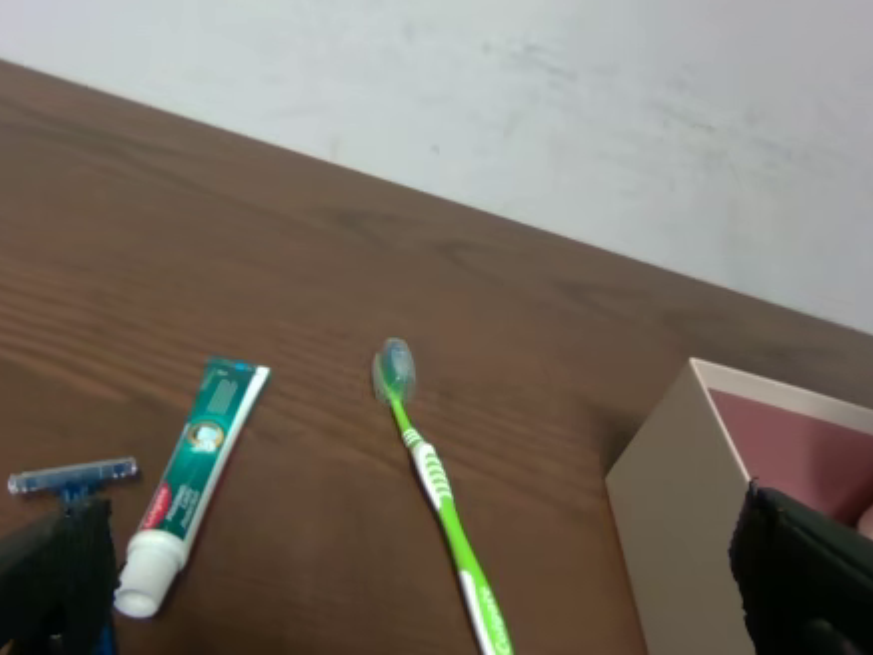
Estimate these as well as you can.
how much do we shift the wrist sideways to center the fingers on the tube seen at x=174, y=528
left: 8.9 cm

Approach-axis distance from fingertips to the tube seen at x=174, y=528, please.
10.9 cm

